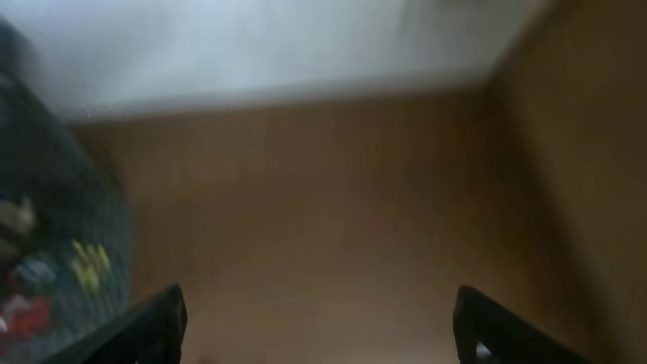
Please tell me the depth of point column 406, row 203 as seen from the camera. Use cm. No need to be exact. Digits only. 51
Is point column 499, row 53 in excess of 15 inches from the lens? yes
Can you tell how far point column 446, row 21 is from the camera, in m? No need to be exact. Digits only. 0.47
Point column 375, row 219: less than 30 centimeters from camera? no
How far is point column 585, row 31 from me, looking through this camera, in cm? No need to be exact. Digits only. 44
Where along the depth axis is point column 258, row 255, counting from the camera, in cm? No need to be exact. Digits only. 46
